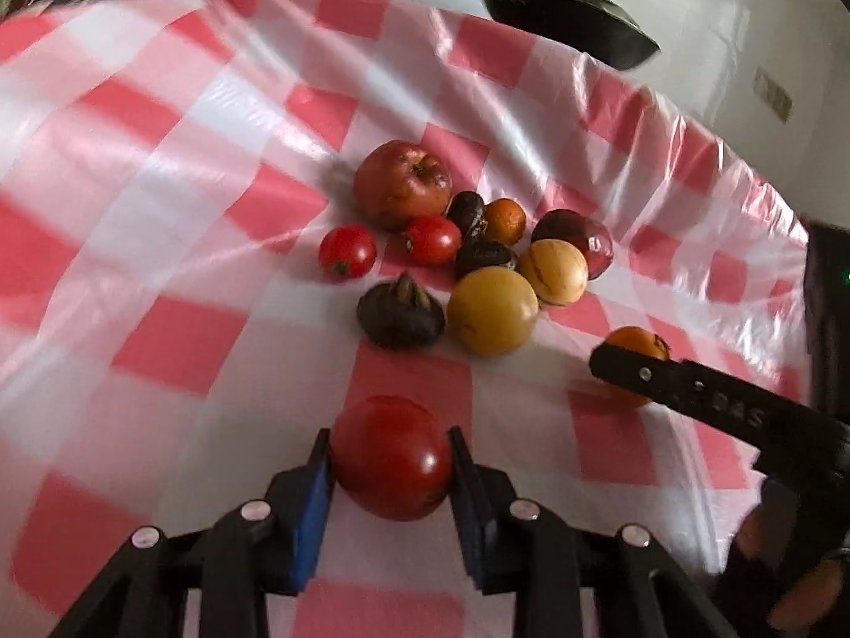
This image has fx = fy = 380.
Query: From the camera's own point of view, is the red-and-white checked cloth @ (129, 340) toward its right or left?
Result: Left.
Query: If the large red tomato @ (392, 453) and the apple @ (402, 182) were towed in a line straight toward the camera, would the large red tomato @ (392, 453) be in front?
Result: Yes.
Query: Were both items moved onto the same ray from the camera without changing their distances, which would be the occluded one, the apple or the large red tomato @ (392, 453)?
Result: The apple.
